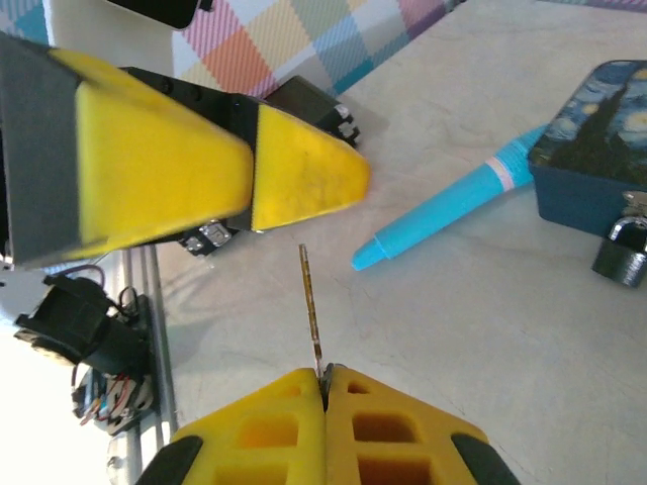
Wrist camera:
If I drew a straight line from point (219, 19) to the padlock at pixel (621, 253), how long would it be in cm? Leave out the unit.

62.2

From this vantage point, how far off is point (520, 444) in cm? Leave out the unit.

27.2

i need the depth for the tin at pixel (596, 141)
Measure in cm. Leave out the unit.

29.9

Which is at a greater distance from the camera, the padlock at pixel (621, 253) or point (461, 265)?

point (461, 265)

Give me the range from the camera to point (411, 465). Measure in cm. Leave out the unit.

5.9

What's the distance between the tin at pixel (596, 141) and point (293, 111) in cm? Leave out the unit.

39.7

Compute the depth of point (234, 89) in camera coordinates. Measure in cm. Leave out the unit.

69.1

